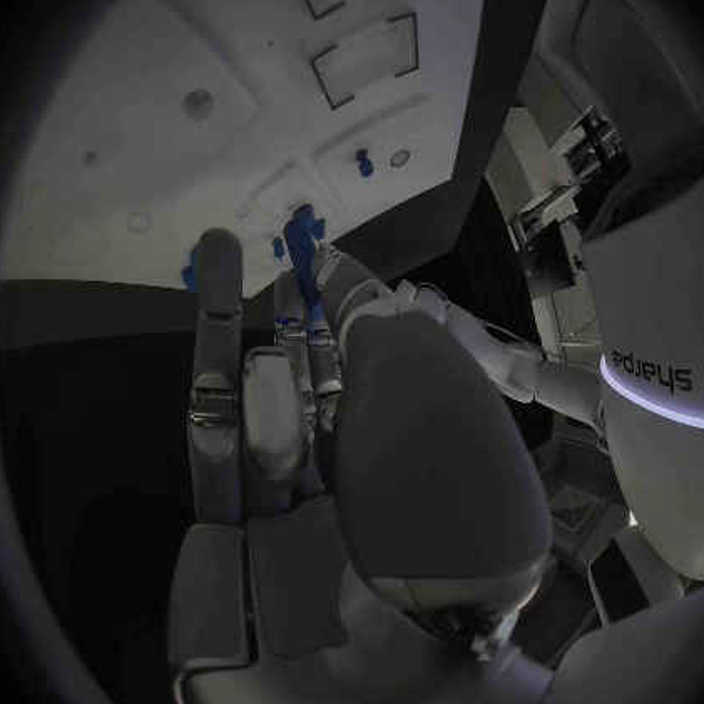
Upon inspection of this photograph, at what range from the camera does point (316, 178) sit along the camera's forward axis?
0.20m

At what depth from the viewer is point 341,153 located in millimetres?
179

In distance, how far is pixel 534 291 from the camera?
49.78 inches

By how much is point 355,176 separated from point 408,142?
6.4 cm

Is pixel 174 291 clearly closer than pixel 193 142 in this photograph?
No

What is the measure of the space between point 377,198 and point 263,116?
0.601 feet

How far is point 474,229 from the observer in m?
1.17

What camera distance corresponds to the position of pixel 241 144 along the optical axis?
0.427 ft

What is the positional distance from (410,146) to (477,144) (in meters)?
0.12

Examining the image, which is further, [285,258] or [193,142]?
[285,258]

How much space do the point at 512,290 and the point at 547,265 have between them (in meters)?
0.32

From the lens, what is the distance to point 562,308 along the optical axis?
2.49 m

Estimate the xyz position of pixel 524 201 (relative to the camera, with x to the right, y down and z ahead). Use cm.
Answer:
(102.0, -73.3, 99.7)

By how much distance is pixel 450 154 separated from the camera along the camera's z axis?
229mm

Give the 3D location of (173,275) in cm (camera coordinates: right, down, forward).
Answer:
(-21.3, -7.4, 21.4)

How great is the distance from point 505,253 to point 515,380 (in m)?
1.04

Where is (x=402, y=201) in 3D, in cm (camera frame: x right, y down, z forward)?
(7.3, -17.9, 30.2)

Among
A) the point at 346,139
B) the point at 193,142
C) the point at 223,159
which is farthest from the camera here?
the point at 346,139

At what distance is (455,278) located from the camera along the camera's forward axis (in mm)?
1233

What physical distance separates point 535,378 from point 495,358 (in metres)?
0.11

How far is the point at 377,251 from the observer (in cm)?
45.3

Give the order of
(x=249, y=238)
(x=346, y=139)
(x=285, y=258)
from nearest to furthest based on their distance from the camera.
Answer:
1. (x=346, y=139)
2. (x=249, y=238)
3. (x=285, y=258)

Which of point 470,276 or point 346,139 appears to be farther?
point 470,276
